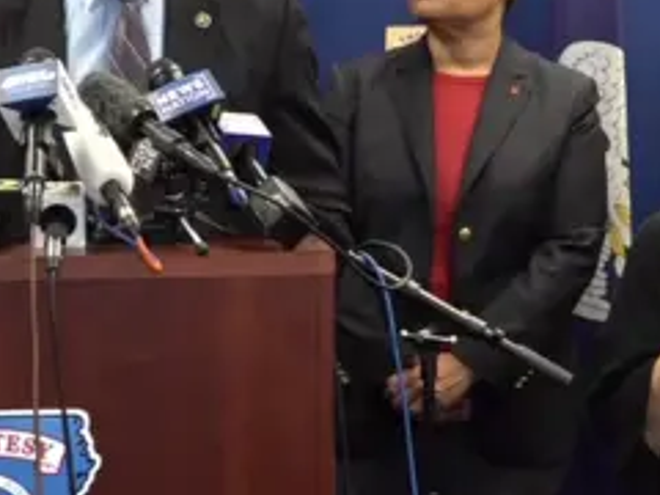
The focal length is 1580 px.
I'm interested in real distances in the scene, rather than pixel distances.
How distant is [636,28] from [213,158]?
206 centimetres

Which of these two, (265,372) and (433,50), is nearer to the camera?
(265,372)

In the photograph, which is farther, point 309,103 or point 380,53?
point 380,53

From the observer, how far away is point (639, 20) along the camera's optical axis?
3.49 metres

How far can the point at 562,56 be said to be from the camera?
3270 mm

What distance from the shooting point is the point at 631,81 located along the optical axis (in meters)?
3.50

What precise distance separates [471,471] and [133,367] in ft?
4.54

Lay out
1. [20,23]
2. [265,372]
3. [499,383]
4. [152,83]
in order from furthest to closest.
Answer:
[499,383] → [20,23] → [152,83] → [265,372]

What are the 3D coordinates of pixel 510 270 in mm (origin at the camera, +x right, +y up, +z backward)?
(321, -42, -2813)

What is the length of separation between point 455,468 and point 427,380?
12.5 inches

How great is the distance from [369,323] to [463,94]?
1.64ft

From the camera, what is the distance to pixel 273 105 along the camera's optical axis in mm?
2376

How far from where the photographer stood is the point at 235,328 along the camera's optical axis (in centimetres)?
154

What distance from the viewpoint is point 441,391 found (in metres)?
2.69

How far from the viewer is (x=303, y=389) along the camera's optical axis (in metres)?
1.56

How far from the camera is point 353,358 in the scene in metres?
2.68

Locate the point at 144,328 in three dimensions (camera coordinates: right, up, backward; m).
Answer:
(-0.18, -0.08, -1.53)

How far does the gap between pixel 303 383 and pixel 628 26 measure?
2145mm

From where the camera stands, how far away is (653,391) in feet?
6.51

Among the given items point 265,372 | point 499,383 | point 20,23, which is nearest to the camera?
point 265,372

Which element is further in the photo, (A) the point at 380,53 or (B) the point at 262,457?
(A) the point at 380,53

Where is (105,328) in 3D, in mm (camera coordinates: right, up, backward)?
(-216, -78, -1526)

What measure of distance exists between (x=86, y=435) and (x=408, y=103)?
147cm
